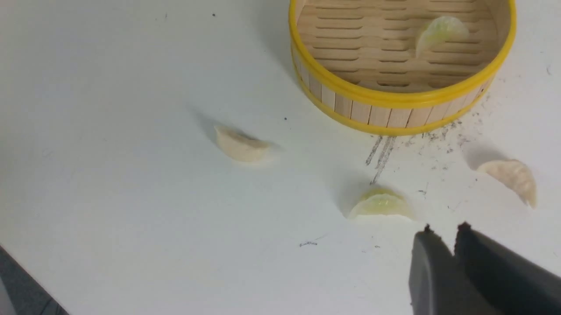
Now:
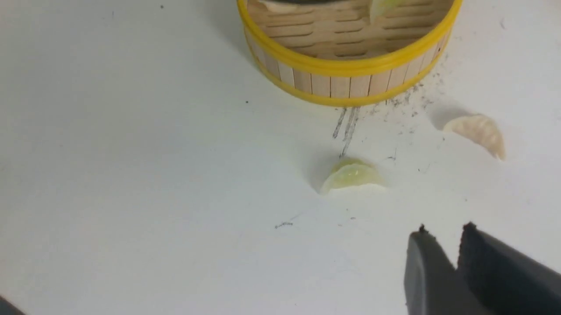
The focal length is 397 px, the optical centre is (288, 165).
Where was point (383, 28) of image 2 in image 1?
[428, 62]
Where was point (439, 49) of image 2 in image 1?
[482, 89]
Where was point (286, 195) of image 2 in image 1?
[313, 215]
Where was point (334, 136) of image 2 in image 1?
[366, 163]
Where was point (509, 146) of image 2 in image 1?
[541, 195]
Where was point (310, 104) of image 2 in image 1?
[347, 128]
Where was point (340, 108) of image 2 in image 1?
[376, 136]
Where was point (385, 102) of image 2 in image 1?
[421, 135]
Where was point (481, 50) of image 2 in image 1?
[524, 95]
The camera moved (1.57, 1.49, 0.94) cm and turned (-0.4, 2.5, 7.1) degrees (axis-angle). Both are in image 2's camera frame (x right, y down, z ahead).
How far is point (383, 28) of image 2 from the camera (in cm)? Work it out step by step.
Match in image 1: (428, 62)
Lens distortion: small
Without the rotation = (428, 62) rotated by (0.4, -2.5, -7.1) degrees = (395, 45)
Shift in y = 45 - 28 = 17 px
Pixels from centre = 45 - 165 = -120 px
Depth = (focal length * move down - pixels from centre * move ahead) / shift = (397 * 1.49 - (-120) * 0.94) / 17 = (591.53 - (-112.8)) / 17 = 704.33 / 17 = 41.4 cm
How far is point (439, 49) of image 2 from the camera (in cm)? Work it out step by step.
Match in image 1: (482, 89)
Lens distortion: small
Without the rotation = (482, 89) rotated by (0.4, -2.5, -7.1) degrees = (451, 66)
Shift in y = 66 - 49 = 17 px
Pixels from centre = 66 - 165 = -99 px
Depth = (focal length * move down - pixels from centre * move ahead) / shift = (397 * 1.49 - (-99) * 0.94) / 17 = (591.53 - (-93.06)) / 17 = 684.59 / 17 = 40.3 cm
